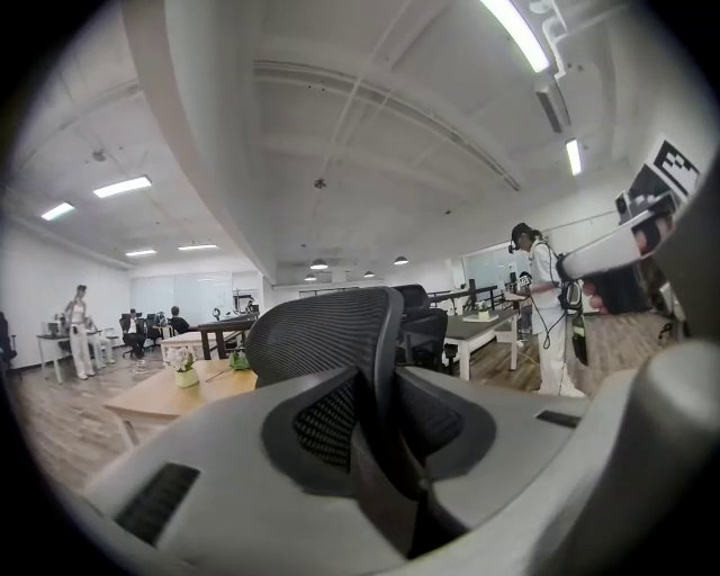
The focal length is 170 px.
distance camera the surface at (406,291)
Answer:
Measured from the camera, the surface at (406,291) is 0.94m away.
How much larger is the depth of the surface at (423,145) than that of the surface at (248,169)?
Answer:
Taking the surface at (248,169) as the reference, the surface at (423,145) is farther away by 0.51m.
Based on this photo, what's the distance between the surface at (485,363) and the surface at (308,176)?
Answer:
From the surface at (485,363) to the surface at (308,176) it is 4.15m.
